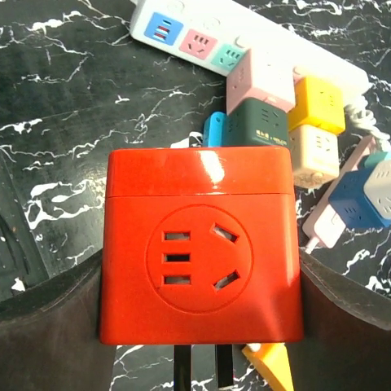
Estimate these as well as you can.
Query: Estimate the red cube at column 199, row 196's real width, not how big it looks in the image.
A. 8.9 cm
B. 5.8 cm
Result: B.
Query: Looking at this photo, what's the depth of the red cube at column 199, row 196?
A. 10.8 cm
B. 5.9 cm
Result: A.
